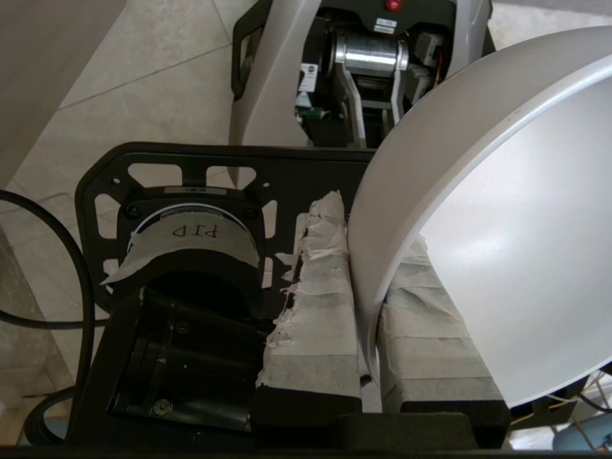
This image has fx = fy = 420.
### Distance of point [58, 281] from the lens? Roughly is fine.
Depth: 136 cm.

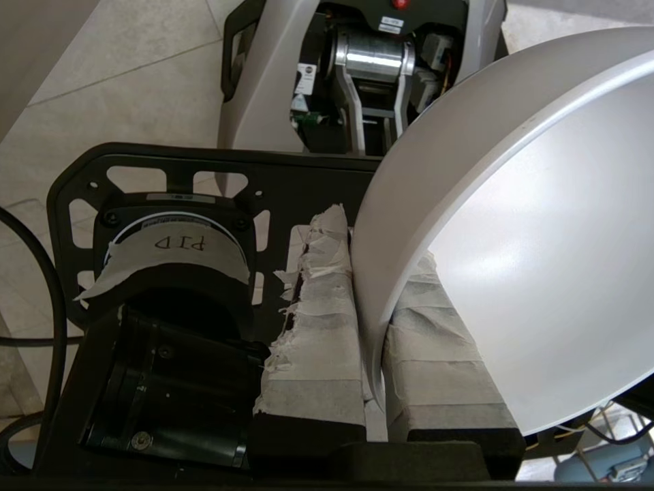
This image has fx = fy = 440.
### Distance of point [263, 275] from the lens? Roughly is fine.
Depth: 32 cm.

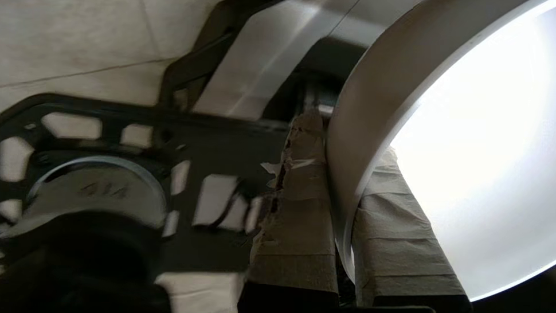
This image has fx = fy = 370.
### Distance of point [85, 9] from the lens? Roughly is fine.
Depth: 59 cm.

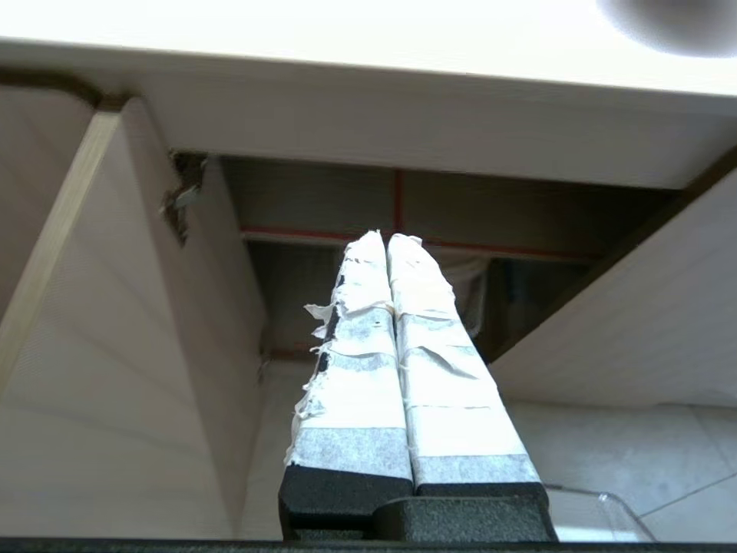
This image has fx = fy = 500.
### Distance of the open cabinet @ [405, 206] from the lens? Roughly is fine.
Depth: 72 cm.

